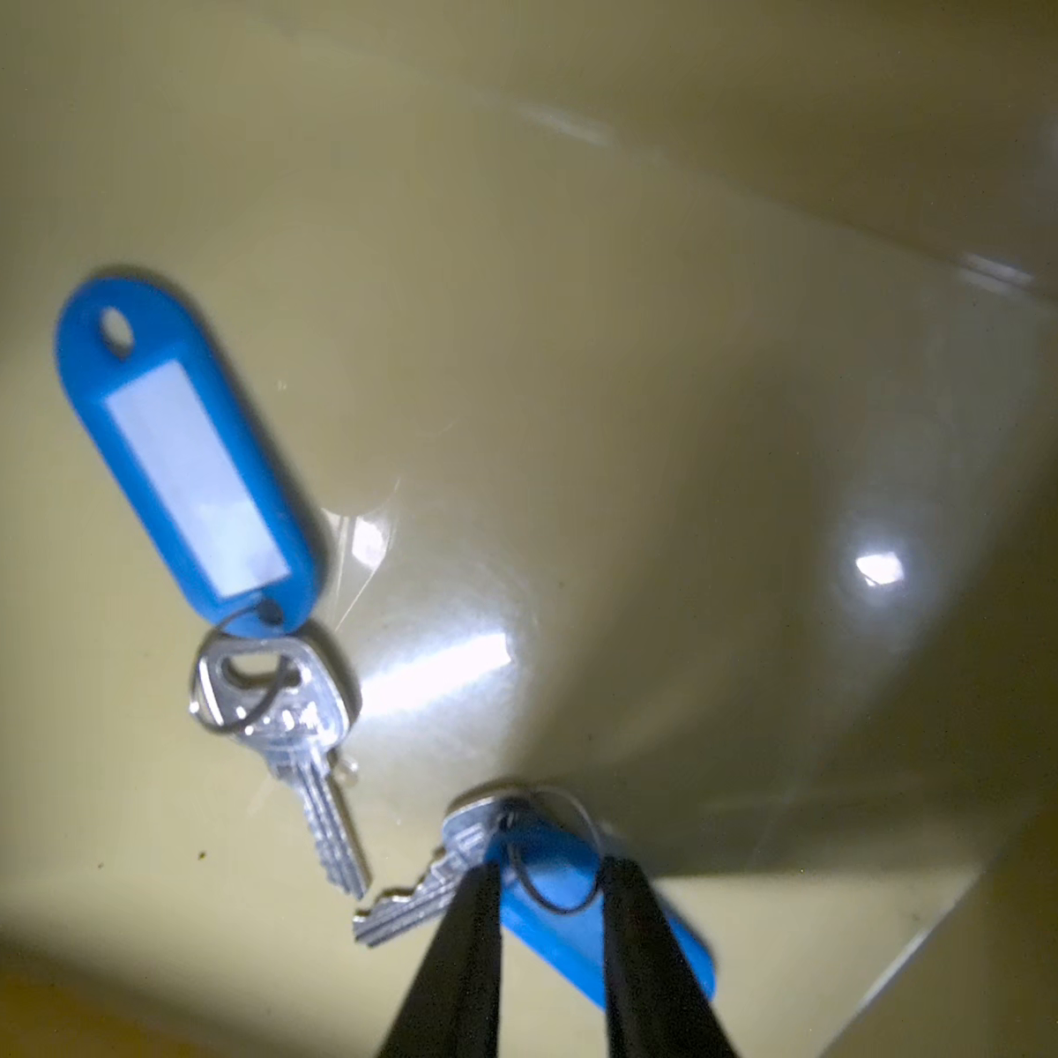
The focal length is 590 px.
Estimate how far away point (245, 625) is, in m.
0.092
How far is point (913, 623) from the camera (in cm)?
7.7
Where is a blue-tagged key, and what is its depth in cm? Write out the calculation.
Pixel: (178, 438)
Edge pixels: (124, 492), (252, 421)
Apparent span = sqrt((252 - 124)^2 + (492 - 421)^2) = 146 px
Actual span: about 2.1 cm
Distance = focal length * actual span / apparent span = 590 * 2.1 / 146 = 8.5 cm
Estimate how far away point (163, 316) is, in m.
0.076
